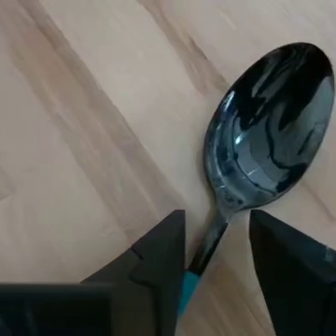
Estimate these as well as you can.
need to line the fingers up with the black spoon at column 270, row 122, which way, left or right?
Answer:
Right
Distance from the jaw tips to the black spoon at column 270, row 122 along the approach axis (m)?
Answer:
0.010 m
